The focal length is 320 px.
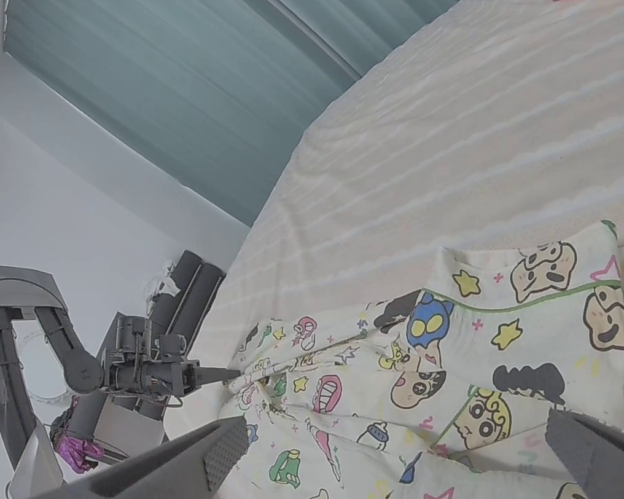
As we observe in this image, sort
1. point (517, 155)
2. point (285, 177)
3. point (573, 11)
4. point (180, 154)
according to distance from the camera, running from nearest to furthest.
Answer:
point (517, 155), point (573, 11), point (285, 177), point (180, 154)

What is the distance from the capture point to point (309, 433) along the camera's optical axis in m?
0.26

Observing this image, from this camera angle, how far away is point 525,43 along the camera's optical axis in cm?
36.5

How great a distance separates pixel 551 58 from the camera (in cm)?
29.5

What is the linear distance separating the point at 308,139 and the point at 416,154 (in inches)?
38.31

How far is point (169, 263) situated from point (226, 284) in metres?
1.57

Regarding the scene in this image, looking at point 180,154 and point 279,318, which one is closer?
point 279,318

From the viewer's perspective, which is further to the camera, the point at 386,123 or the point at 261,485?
the point at 386,123

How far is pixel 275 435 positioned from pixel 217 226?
96.24 inches

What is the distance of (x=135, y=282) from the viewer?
228.6 cm

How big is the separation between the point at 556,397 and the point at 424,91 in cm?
62.1

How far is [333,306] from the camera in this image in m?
0.40

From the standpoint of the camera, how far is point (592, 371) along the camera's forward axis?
10.0cm

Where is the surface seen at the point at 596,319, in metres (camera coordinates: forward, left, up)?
(0.110, -0.133, -0.033)

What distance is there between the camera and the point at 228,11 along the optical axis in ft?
4.59

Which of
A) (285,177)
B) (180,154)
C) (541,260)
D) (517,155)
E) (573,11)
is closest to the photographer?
(541,260)

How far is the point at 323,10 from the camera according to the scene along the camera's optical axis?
127.7 centimetres

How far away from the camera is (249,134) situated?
199.2 cm

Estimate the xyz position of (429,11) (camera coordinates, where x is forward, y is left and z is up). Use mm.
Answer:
(1121, -451, 1037)

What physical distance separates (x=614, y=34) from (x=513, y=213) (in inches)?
11.06

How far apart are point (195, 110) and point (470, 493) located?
225.8cm

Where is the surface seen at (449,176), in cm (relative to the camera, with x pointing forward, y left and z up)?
(34.4, -15.8, 8.7)

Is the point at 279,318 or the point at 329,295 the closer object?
the point at 329,295
